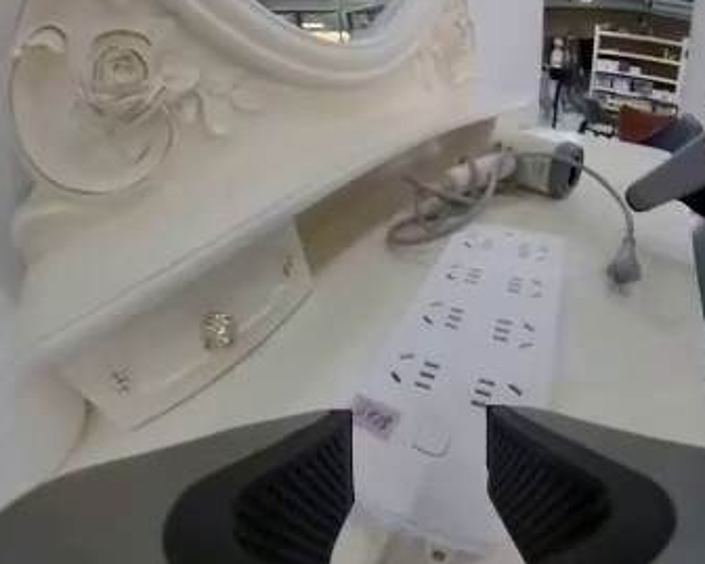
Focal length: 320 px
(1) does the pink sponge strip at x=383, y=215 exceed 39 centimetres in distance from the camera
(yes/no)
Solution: Pink sponge strip not visible.
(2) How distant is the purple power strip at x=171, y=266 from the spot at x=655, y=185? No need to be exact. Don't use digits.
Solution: Not in view.
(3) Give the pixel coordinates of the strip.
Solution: x=473, y=340
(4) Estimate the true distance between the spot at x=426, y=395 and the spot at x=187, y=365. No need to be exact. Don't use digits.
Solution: Fourteen centimetres.
